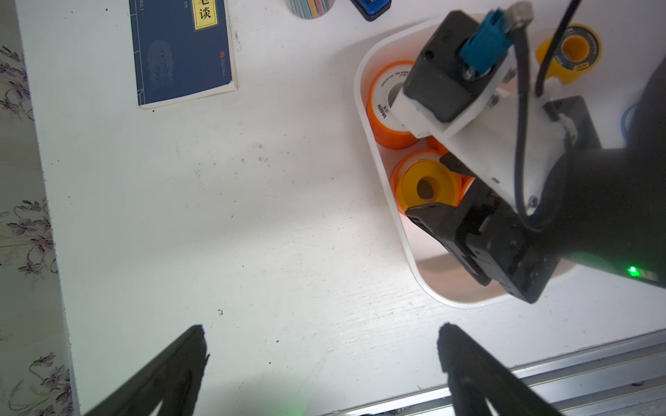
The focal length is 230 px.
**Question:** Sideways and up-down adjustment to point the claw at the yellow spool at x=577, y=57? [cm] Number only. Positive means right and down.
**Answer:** +27.1, -10.8

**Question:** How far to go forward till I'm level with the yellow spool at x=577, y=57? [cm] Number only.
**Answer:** 23.3

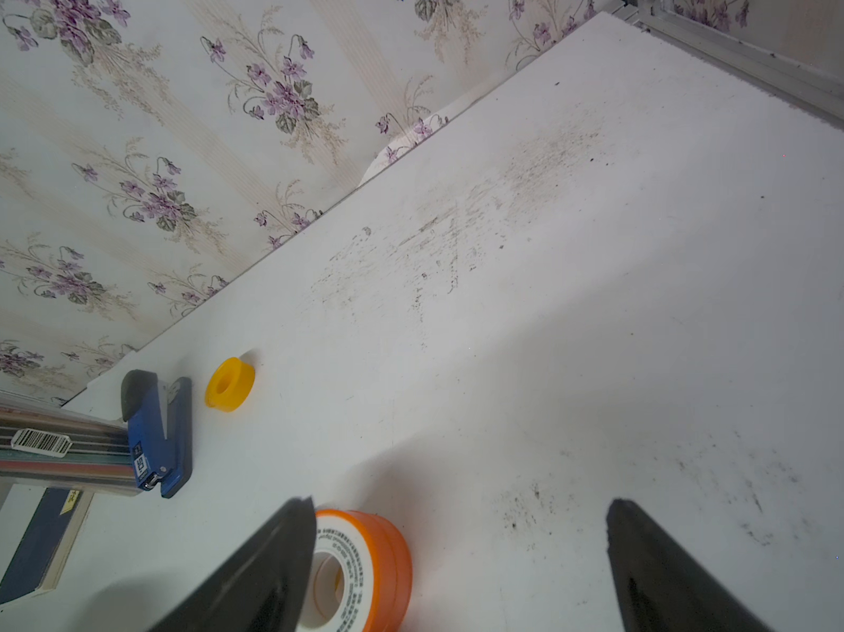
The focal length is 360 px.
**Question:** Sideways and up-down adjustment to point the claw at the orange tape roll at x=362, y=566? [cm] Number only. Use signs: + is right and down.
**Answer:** -4.9, +10.9

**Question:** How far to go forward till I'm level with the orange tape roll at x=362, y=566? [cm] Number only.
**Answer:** 5.2

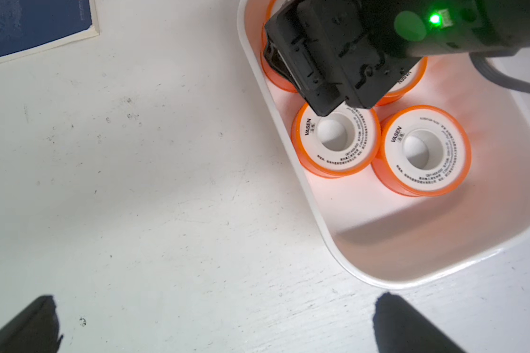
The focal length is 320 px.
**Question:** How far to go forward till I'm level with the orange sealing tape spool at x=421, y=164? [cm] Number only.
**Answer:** 17.2

